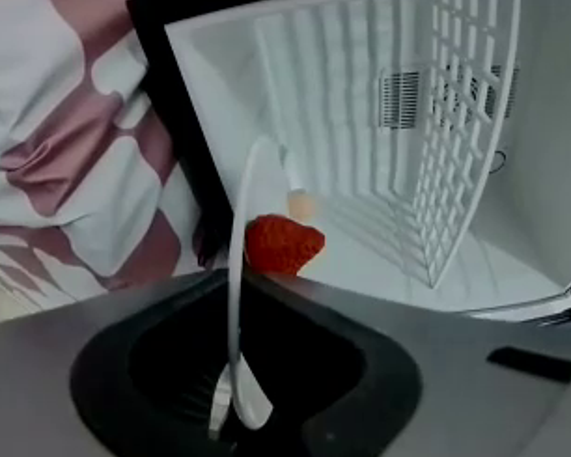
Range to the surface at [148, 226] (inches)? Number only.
7.8
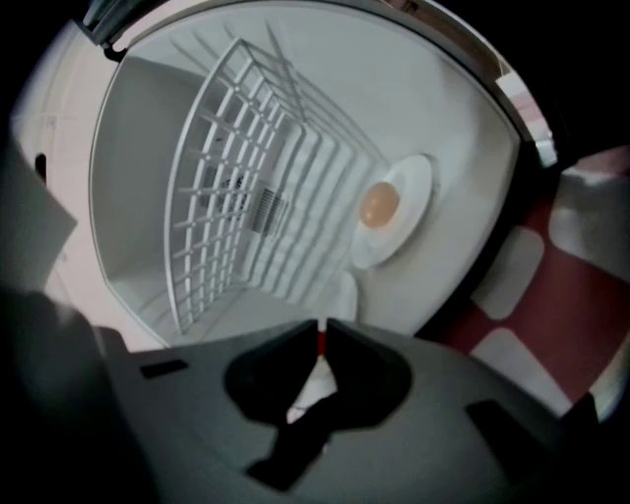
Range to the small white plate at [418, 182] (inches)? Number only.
4.7
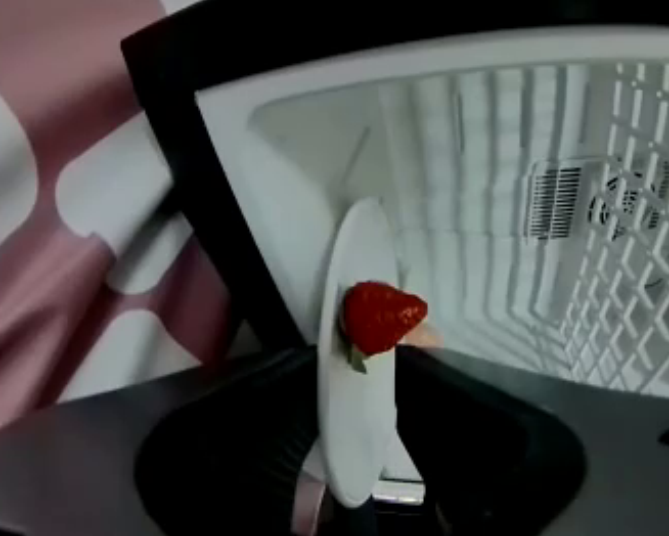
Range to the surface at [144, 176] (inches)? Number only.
3.9
